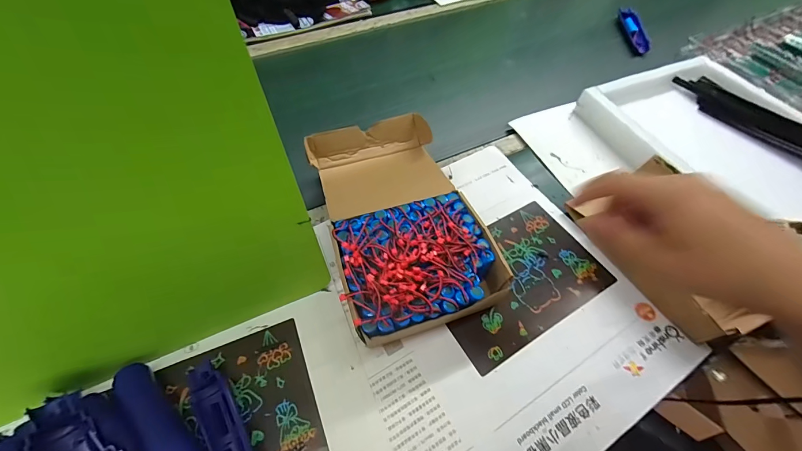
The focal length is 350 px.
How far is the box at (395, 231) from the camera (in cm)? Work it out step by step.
Edge pixels: (375, 123), (441, 325)
Physical span ≈ 26.5 cm
Span in the image = √((441 - 375)² + (325 - 123)²) = 213 px
Distance from the camera = focal length · physical span / span in the image = 350 · 26.5 / 213 = 43.5 cm
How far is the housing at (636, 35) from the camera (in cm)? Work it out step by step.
Edge pixels: (623, 8), (643, 55)
Physical span ≈ 11.2 cm
Span in the image = √((643 - 623)² + (55 - 8)²) = 51 px
Distance from the camera = focal length · physical span / span in the image = 350 · 11.2 / 51 = 76.9 cm
